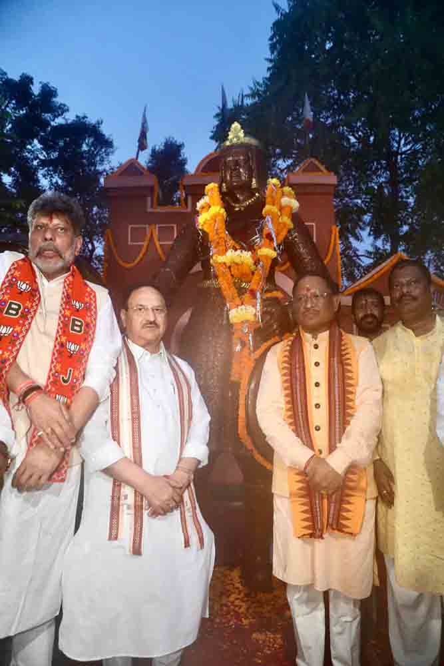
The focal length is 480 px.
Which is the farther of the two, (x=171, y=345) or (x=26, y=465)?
(x=171, y=345)

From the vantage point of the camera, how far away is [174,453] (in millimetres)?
2289

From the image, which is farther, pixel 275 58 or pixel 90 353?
pixel 275 58

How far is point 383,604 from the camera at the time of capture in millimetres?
3305

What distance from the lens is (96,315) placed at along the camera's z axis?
2455 mm

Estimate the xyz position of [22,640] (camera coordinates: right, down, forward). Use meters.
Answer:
(-0.89, 1.36, 2.13)

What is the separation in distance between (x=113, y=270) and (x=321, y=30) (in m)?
14.4

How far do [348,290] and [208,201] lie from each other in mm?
4844

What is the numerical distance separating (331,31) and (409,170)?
20.2ft

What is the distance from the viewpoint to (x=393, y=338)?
2828mm

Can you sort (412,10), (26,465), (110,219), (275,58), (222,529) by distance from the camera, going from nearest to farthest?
(26,465), (222,529), (110,219), (412,10), (275,58)

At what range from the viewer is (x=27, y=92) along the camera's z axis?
2022 cm

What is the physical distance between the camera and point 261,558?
10.7ft

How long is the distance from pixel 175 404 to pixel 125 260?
280 inches

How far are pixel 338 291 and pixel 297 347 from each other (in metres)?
0.54

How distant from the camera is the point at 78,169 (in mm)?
21766

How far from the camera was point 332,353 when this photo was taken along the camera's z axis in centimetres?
265

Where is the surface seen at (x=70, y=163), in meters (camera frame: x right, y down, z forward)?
(-6.74, -7.53, 21.39)

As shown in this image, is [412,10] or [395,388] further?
[412,10]

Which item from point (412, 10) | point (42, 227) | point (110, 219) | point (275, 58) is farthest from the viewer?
point (275, 58)

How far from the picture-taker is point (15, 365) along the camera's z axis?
2160mm

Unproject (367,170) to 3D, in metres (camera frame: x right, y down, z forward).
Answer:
(5.16, -5.76, 17.03)

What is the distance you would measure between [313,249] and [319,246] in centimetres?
574
